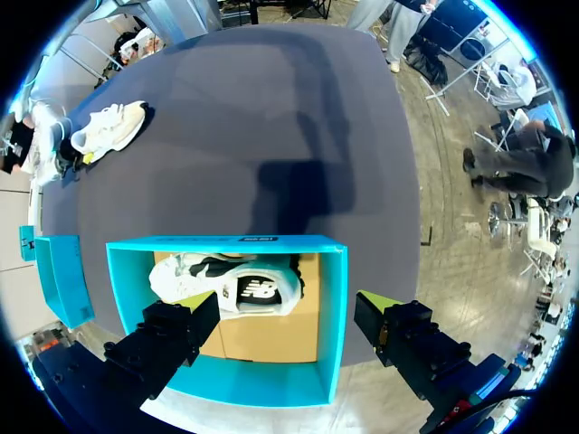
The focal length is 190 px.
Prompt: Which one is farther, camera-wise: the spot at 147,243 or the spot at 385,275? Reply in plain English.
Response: Of the pair the spot at 147,243 and the spot at 385,275, the one farther out is the spot at 385,275.

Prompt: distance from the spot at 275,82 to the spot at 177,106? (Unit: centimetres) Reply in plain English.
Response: The 3D distance between the spot at 275,82 and the spot at 177,106 comes to 24.2 centimeters.

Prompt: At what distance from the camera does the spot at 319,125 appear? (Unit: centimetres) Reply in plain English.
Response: The spot at 319,125 has a depth from the camera of 35.2 centimeters.

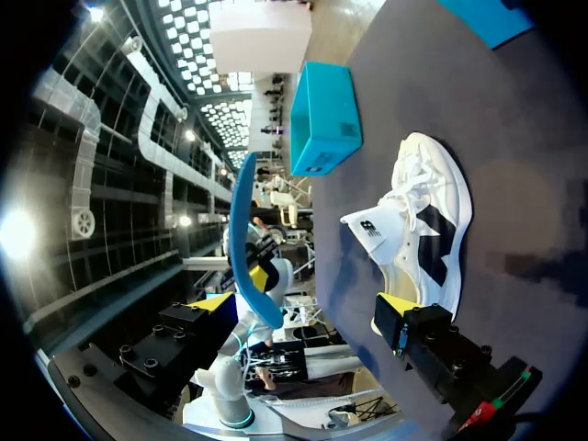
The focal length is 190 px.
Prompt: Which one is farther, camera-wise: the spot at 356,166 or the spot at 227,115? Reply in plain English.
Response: Of the pair the spot at 356,166 and the spot at 227,115, the one farther out is the spot at 227,115.

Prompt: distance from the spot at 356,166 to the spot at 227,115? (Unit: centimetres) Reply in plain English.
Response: The 3D distance between the spot at 356,166 and the spot at 227,115 comes to 764.4 centimeters.

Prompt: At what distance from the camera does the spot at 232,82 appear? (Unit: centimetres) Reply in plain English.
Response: The spot at 232,82 has a depth from the camera of 491.4 centimeters.

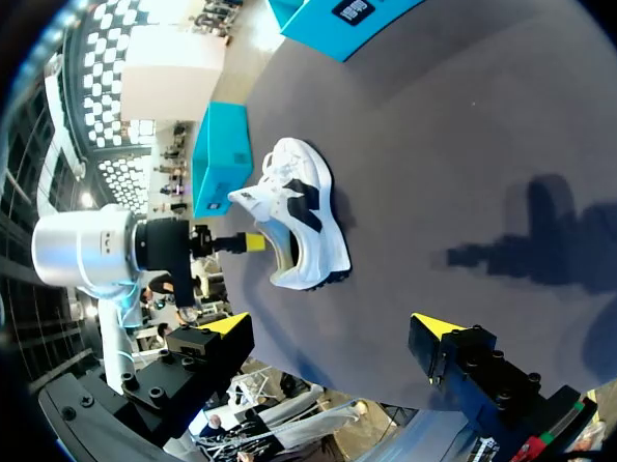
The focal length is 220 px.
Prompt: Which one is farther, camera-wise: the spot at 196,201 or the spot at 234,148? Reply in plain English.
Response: Of the pair the spot at 196,201 and the spot at 234,148, the one farther out is the spot at 196,201.

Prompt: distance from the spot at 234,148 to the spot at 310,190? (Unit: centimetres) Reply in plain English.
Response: The 3D distance between the spot at 234,148 and the spot at 310,190 comes to 39.7 centimeters.

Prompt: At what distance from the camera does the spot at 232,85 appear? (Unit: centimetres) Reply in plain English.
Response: The spot at 232,85 has a depth from the camera of 328.9 centimeters.

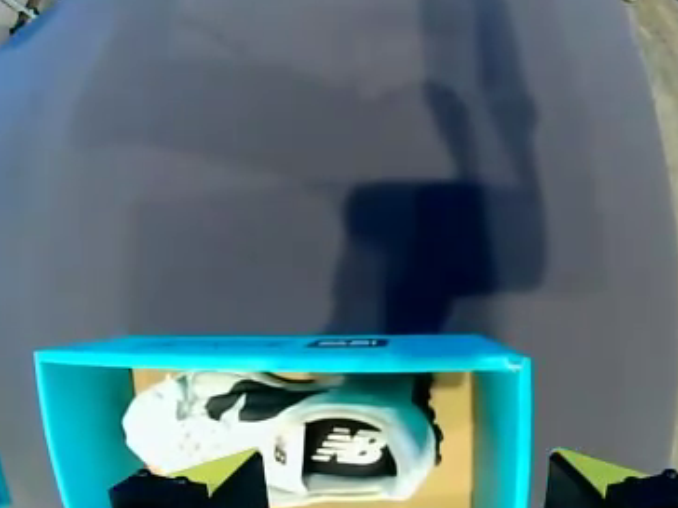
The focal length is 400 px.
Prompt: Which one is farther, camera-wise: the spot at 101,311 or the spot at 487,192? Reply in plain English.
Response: Of the pair the spot at 101,311 and the spot at 487,192, the one farther out is the spot at 101,311.

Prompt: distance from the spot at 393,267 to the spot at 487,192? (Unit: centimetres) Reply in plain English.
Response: The 3D distance between the spot at 393,267 and the spot at 487,192 comes to 11.2 centimeters.

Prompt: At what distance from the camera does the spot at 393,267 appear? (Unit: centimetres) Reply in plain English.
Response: The spot at 393,267 has a depth from the camera of 35.0 centimeters.

